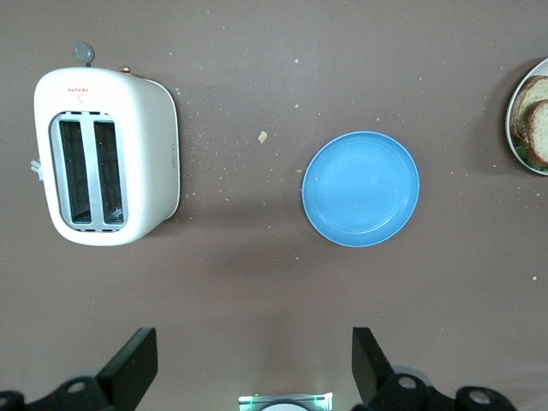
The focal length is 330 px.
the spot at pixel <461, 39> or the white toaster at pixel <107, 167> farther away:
the spot at pixel <461, 39>
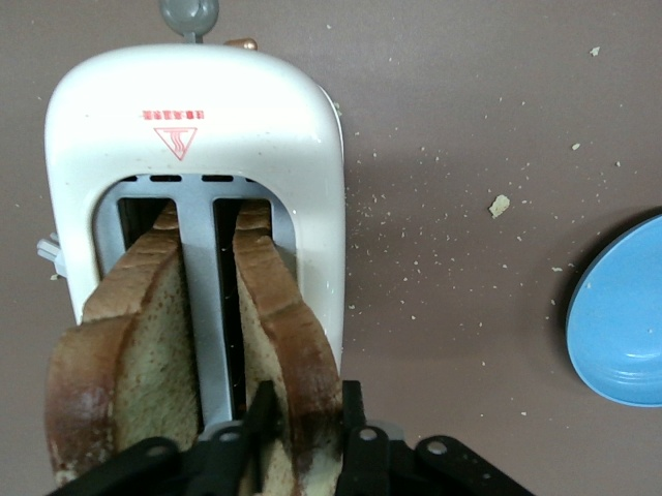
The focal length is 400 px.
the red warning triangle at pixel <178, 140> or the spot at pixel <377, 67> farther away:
the spot at pixel <377, 67>
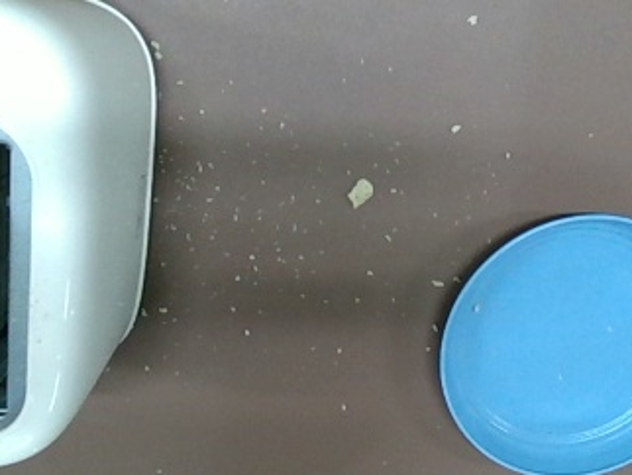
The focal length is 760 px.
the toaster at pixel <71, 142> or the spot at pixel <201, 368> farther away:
the spot at pixel <201, 368>
